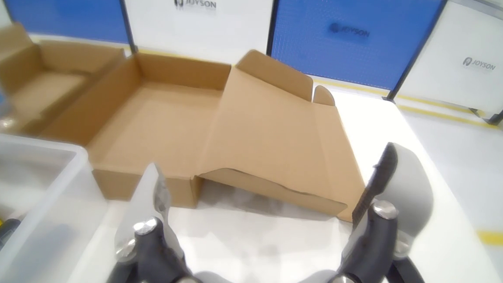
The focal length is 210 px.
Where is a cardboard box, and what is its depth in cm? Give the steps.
Position in the image: (248, 126)
Edges: (59, 115), (347, 139)
Size in pixels = sqrt((347 - 59)^2 + (139 - 115)^2) = 289 px
Real size ≈ 49.3 cm
Depth = focal length * real size / size in pixels = 210 * 49.3 / 289 = 35.8 cm
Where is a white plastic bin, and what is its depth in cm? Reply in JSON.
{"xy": [44, 247], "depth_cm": 16.9}
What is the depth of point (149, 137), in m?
0.367
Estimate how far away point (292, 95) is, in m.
0.497
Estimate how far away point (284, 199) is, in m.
0.257
